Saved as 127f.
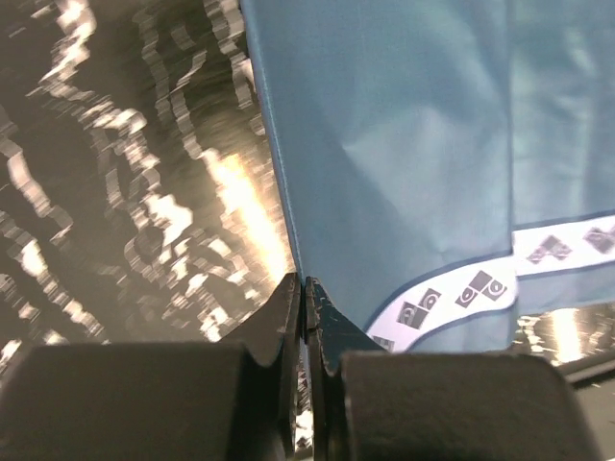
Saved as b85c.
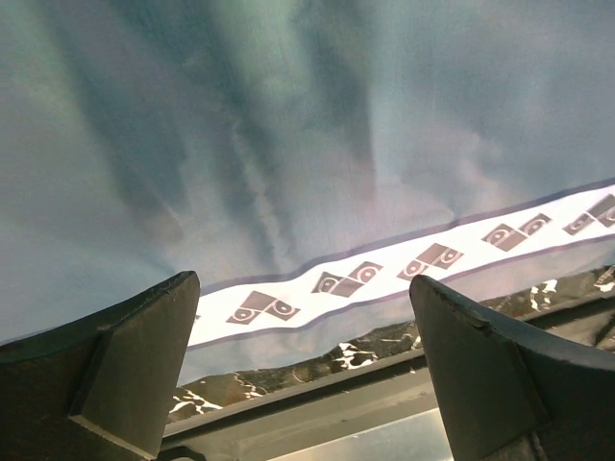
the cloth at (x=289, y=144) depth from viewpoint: 0.142 m
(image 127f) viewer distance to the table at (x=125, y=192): 0.298 m
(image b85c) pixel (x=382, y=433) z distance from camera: 0.438 m
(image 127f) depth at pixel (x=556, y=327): 0.367 m
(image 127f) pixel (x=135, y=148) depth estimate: 0.286 m
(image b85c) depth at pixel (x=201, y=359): 0.240 m
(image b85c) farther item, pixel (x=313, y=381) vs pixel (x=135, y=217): Pixel (x=313, y=381)
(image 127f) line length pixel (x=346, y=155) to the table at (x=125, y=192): 0.177 m
